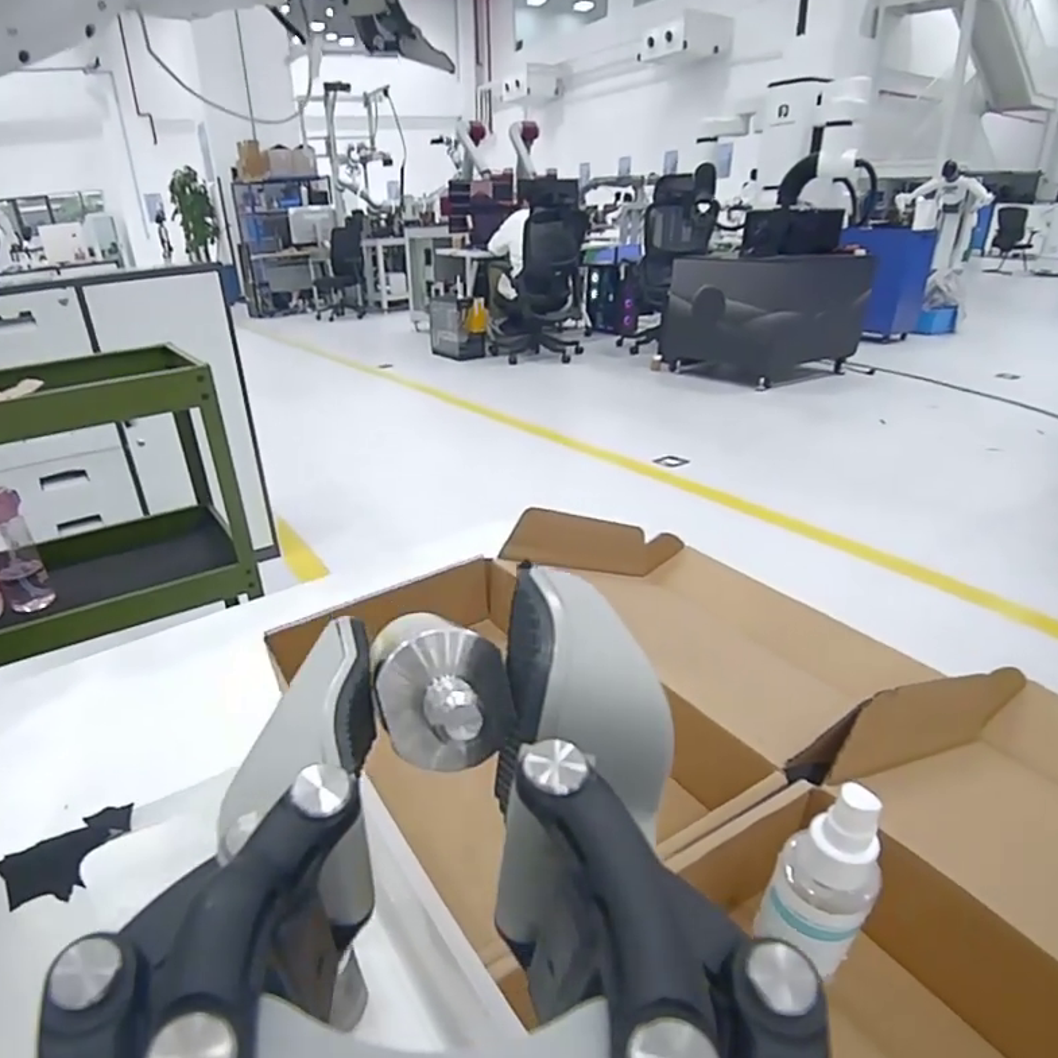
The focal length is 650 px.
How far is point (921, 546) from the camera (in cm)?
194.4
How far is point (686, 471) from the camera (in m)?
2.563
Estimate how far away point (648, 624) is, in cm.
51.8
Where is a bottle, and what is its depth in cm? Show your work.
Pixel: (822, 892)
Opposite edges: (783, 848), (875, 900)
Span in pixels = √((875 − 783)² + (900 − 848)²) = 106 px
True span ≈ 4.1 cm
Depth = focal length × true span ÷ span in pixels = 650 × 4.1 ÷ 106 = 25.1 cm
